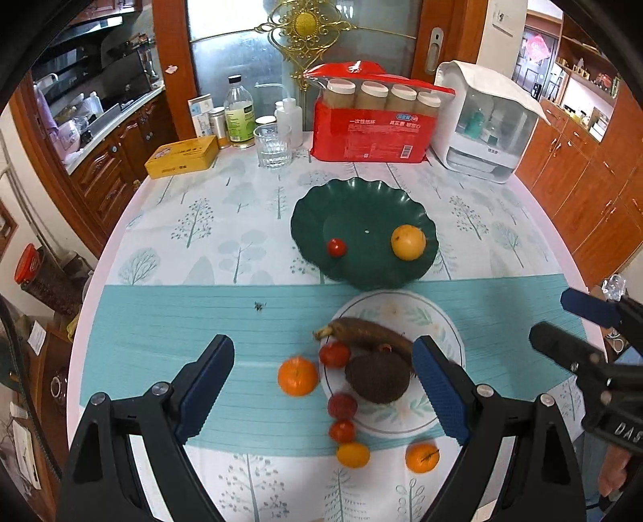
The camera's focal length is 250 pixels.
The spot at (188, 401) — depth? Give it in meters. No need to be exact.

0.07 meters

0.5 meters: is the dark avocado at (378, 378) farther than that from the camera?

no

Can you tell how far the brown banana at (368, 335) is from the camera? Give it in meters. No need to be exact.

0.27 meters

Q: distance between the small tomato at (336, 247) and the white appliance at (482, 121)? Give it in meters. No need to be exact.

0.50 meters

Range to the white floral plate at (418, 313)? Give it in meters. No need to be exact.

0.33 meters

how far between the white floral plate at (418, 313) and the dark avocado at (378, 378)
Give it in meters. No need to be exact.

0.13 meters

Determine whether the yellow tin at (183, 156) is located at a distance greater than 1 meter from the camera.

no

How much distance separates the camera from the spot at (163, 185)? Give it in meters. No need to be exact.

0.48 meters

